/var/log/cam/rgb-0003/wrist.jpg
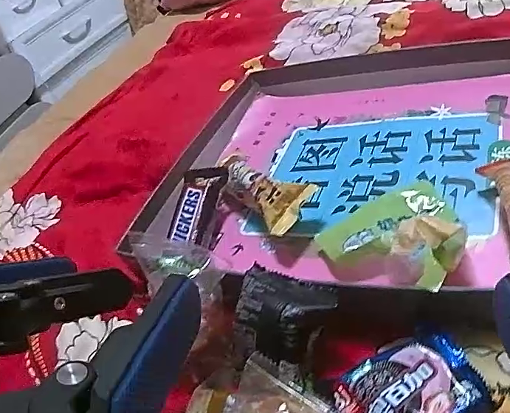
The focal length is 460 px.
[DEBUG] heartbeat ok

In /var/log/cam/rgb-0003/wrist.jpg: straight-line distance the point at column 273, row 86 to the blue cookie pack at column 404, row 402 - 32.8 centimeters
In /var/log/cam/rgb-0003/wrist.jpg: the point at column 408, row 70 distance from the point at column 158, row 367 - 33.3 centimeters
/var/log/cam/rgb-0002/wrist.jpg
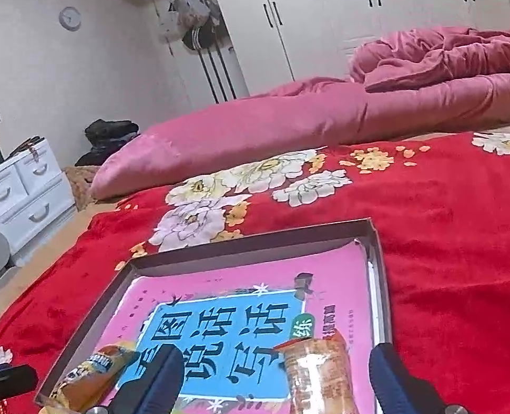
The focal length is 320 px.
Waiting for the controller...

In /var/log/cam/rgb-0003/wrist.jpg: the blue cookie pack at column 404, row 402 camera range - 16.1 centimeters
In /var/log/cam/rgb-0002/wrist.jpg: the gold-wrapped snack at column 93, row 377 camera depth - 23.0 centimeters
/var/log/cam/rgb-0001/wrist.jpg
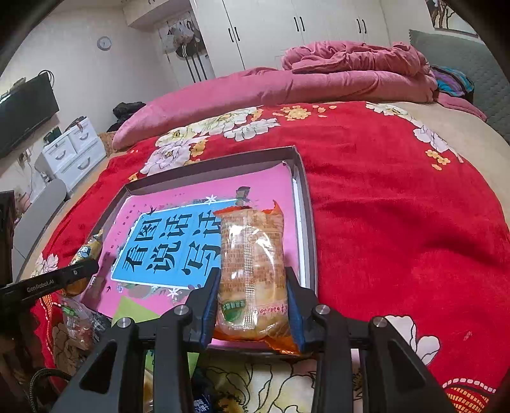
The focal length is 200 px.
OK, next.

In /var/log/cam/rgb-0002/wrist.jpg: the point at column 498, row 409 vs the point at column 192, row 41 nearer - The point at column 498, row 409
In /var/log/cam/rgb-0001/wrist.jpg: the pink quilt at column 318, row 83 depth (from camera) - 45.3 centimeters
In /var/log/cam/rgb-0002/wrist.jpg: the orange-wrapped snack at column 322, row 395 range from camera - 15.6 centimeters
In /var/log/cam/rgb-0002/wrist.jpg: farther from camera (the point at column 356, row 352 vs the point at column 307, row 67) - The point at column 307, row 67
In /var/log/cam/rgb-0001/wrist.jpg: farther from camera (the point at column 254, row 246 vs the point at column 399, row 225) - The point at column 399, row 225
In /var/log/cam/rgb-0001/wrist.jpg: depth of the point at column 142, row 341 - 6.1 centimeters
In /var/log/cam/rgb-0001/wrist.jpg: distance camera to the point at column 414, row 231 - 13.9 centimeters
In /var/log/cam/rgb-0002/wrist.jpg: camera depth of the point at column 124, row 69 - 267.0 centimeters
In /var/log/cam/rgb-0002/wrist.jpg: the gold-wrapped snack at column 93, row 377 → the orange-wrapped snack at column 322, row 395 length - 20.2 centimeters
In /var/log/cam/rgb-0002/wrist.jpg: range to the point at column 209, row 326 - 27.8 centimeters
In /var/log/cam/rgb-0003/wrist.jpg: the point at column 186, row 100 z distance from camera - 50.2 centimeters
